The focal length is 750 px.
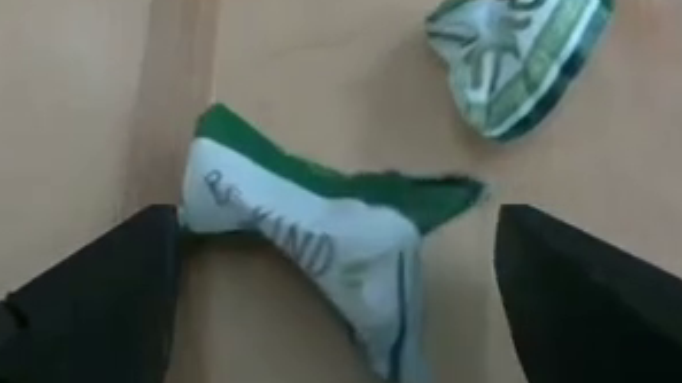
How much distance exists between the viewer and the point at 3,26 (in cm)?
12.6

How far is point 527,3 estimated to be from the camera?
0.419ft

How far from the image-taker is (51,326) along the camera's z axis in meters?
0.07

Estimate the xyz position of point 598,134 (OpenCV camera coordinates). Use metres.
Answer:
(0.044, -0.010, 0.132)

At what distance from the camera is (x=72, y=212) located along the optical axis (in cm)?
11.3

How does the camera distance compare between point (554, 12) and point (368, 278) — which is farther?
point (554, 12)

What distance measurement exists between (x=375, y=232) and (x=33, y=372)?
5.5cm

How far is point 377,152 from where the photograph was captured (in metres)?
0.12

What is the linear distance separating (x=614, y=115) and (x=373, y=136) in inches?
1.72

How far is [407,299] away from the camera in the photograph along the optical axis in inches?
4.21

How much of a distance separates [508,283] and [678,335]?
0.118 feet

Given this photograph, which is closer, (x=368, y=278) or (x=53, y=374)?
(x=53, y=374)

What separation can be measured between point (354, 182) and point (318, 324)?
2.2 centimetres

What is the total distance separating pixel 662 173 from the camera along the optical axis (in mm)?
130

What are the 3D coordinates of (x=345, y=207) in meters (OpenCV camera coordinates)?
(0.000, 0.002, 0.109)

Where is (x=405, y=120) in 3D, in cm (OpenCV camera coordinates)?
(1.1, -1.2, 12.8)

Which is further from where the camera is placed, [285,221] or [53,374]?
[285,221]

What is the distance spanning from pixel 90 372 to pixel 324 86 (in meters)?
0.07

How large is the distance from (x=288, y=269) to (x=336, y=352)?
14 mm

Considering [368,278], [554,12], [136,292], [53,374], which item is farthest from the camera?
[554,12]

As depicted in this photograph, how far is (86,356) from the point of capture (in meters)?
0.07

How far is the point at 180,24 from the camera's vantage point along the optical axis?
5.18 inches

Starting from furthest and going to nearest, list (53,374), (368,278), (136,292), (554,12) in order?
(554,12) → (368,278) → (136,292) → (53,374)
